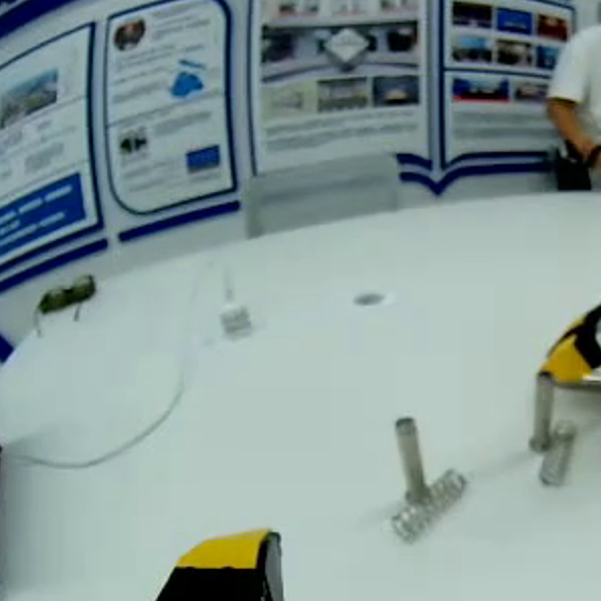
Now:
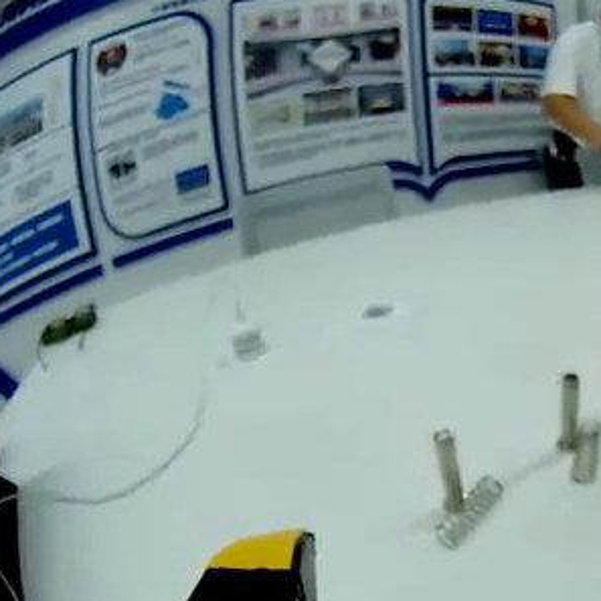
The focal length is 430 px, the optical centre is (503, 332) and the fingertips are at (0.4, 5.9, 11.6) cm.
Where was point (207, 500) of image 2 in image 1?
[181, 474]
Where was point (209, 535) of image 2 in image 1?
[181, 508]
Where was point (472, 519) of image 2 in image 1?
[431, 512]
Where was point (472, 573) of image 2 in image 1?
[437, 568]
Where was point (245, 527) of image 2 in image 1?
[215, 503]
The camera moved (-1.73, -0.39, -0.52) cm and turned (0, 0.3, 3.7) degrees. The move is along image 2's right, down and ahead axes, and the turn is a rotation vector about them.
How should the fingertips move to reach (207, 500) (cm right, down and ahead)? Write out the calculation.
Same point in image 1: (181, 474)
Lens distortion: too large to triangulate
Depth by eye ≈ 24.6 cm
Right of the camera ≈ -22.0 cm
Down from the camera ≈ 12.6 cm
Offset = (right, down, depth) − fingertips = (-22.0, 12.6, 24.6) − (0.4, 5.9, 11.6) = (-22.4, 6.7, 13.0) cm
Between the fingers? no
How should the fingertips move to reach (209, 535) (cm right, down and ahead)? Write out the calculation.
Same point in image 1: (181, 508)
Lens distortion: too large to triangulate
Depth by eye ≈ 21.7 cm
Right of the camera ≈ -20.0 cm
Down from the camera ≈ 13.8 cm
Offset = (right, down, depth) − fingertips = (-20.0, 13.8, 21.7) − (0.4, 5.9, 11.6) = (-20.4, 7.9, 10.1) cm
Between the fingers? no
